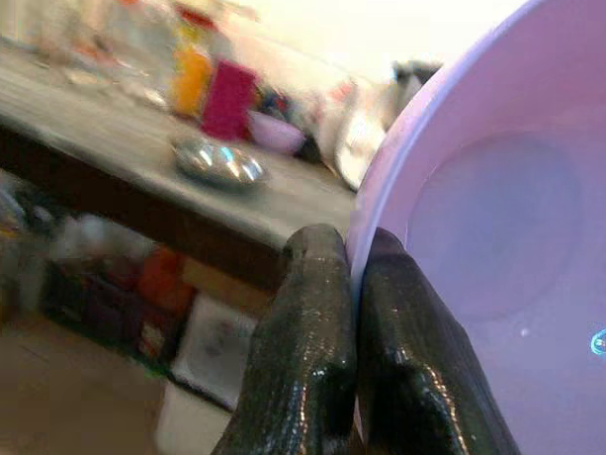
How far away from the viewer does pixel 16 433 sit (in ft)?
2.869

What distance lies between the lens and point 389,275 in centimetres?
7.0

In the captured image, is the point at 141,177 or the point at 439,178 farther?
the point at 141,177

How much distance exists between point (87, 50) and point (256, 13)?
44.3cm

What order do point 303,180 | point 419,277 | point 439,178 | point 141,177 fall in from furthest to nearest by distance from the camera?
point 303,180 > point 141,177 > point 439,178 > point 419,277

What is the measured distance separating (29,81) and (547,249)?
34.47 inches

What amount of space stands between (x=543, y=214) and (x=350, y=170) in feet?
2.399

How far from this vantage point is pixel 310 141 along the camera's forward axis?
40.23 inches

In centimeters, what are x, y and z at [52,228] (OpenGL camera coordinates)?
(-67.7, -0.4, -107.9)

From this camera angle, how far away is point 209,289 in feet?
3.466

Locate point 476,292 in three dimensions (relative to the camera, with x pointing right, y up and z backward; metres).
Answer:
(0.060, -0.022, -0.137)

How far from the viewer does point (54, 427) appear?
2.971 ft

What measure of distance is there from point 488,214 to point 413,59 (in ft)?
3.301

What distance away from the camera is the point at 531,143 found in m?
0.125

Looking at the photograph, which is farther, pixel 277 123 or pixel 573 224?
pixel 277 123

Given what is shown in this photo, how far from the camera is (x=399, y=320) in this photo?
0.062m

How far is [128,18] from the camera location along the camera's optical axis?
109.7 centimetres

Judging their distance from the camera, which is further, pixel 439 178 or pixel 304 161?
pixel 304 161

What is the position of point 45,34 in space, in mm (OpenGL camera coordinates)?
(-570, 429, -878)

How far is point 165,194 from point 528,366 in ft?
1.472

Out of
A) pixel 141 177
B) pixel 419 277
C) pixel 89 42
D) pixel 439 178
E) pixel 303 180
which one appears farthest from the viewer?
pixel 89 42

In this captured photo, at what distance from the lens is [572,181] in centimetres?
13.1

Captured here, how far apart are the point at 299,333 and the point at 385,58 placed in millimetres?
1090
